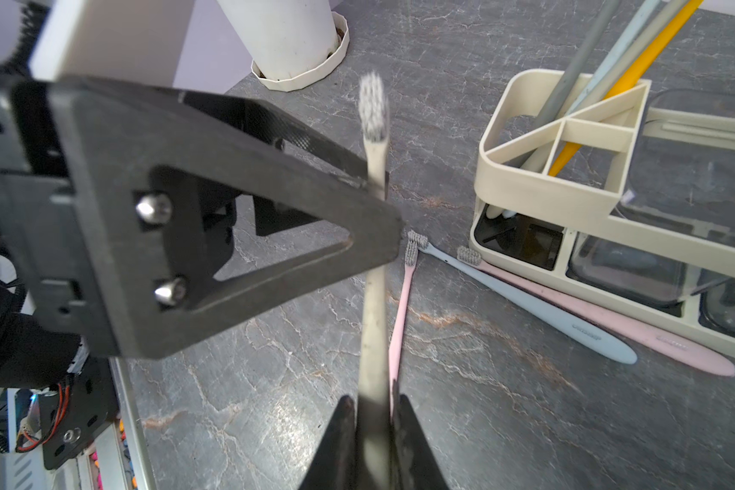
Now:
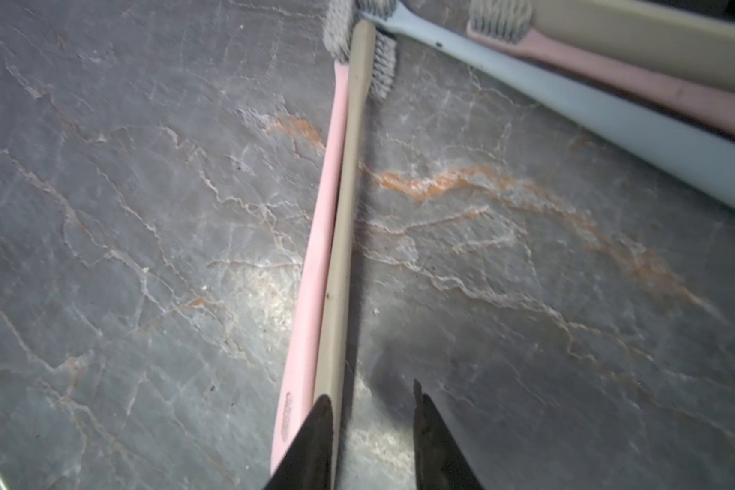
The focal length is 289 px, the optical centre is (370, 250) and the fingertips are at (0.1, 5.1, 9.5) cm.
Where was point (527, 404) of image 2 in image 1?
[495, 439]
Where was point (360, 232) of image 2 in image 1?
[408, 340]
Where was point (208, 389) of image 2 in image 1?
[316, 426]
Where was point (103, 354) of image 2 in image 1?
[253, 402]
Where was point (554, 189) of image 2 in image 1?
[499, 326]
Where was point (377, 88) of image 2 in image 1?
[417, 275]
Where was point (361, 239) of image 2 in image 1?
[409, 344]
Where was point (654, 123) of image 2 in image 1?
[534, 302]
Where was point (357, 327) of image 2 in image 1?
[405, 390]
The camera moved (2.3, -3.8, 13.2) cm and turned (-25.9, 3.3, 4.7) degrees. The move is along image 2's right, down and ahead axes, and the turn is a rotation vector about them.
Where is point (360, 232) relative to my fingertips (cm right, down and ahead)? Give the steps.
In image 1: (408, 340)
Lens distortion: small
Corrected for the turn = (408, 340) rotated by (25.9, -3.3, -4.7) degrees = (392, 204)
Shift in x = 392 - 360 = 32 px
Pixels from centre = 392 - 370 = 22 px
Depth = (focal length * move right - pixels from centre * move ahead) / shift = (289 * 2.3 - 22 * 13.2) / 32 = (664.7 - 290.4) / 32 = 374.3 / 32 = 11.7 cm
Right of the camera = (x - centre x) * depth / focal length = (360 - 370) * 11.7 / 289 = -0.4 cm
Down from the camera = (y - centre y) * depth / focal length = (232 - 250) * 11.7 / 289 = -0.7 cm
From the fingertips = (right, down, depth) - fingertips = (-0.4, -0.7, 11.7) - (0.1, 5.1, 9.5) = (-0.5, -5.8, 2.2) cm
Between the fingers? no
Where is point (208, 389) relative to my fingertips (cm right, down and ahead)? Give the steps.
In image 1: (316, 426)
Lens distortion: small
Corrected for the turn = (316, 426) rotated by (25.9, -3.3, -4.7) degrees = (315, 282)
Shift in x = 315 - 208 = 107 px
Pixels from centre = 315 - 370 = -55 px
Depth = (focal length * move right - pixels from centre * move ahead) / shift = (289 * 2.3 - (-55) * 13.2) / 107 = (664.7 - (-726)) / 107 = 1390.7 / 107 = 13.0 cm
Right of the camera ≈ -7.3 cm
Down from the camera ≈ 5.9 cm
From the fingertips = (right, down, depth) - fingertips = (-7.3, 5.9, 13.0) - (0.1, 5.1, 9.5) = (-7.4, 0.8, 3.5) cm
Between the fingers? no
